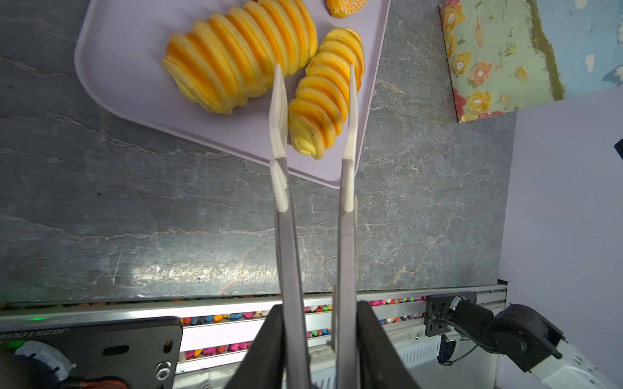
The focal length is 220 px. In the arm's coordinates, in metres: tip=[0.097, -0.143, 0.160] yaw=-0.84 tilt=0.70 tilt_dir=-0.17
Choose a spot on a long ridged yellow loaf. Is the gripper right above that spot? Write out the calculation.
Long ridged yellow loaf: at (319, 107)
Spot straight below the gripper: (313, 318)
Error right in the picture: about 0.070 m
Error up in the picture: about 0.119 m
Picture right, in the arm's axes = (cos(yaw), sin(yaw)) = (cos(-0.84), sin(-0.84)) = (0.667, -0.745)
Picture up, in the arm's axes = (-sin(yaw), cos(yaw)) = (0.745, 0.667)
Move = error right * picture right + error up * picture up = 0.070 * (0.667, -0.745) + 0.119 * (0.745, 0.667) = (0.135, 0.027) m
New position = tip + move = (0.097, -0.143) + (0.135, 0.027) = (0.232, -0.116) m
Length of the move = sqrt(0.135^2 + 0.027^2) = 0.138 m
Lined up (within 0.02 m)? 0.138 >= 0.02, so no
